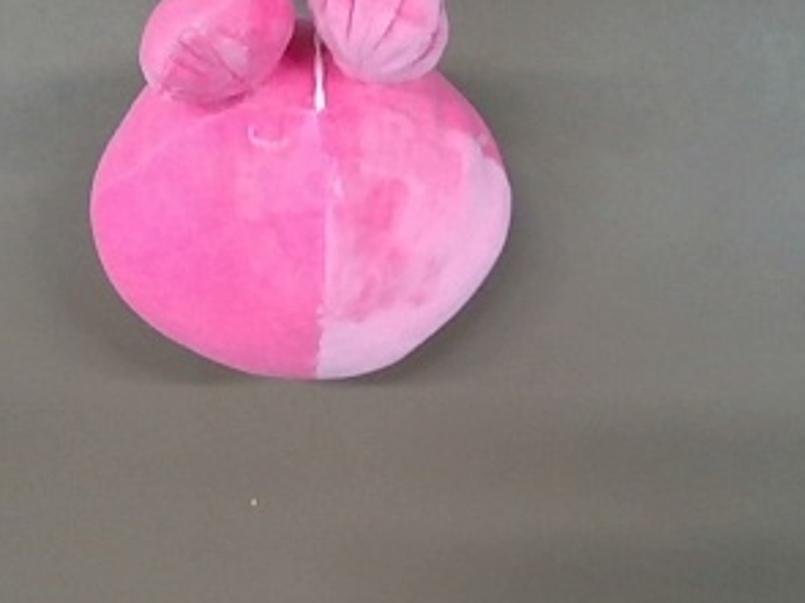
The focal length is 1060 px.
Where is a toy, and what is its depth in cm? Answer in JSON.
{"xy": [304, 200], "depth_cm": 41.1}
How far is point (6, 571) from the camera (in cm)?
57.4
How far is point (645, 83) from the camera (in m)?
0.546
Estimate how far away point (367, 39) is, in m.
0.378
